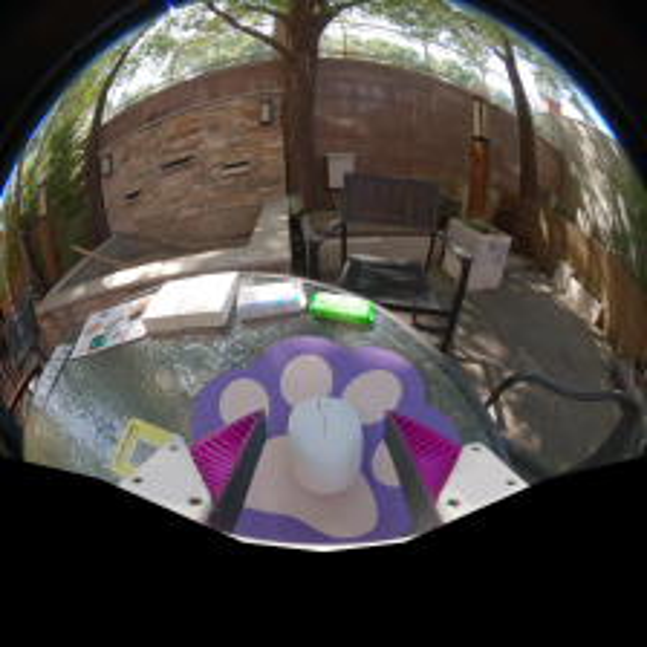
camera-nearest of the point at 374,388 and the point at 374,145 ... The point at 374,388
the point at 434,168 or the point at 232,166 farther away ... The point at 434,168
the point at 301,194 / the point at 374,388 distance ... 2.79 meters
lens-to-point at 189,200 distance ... 2.47 meters
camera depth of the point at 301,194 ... 2.59 meters
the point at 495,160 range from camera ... 2.66 meters
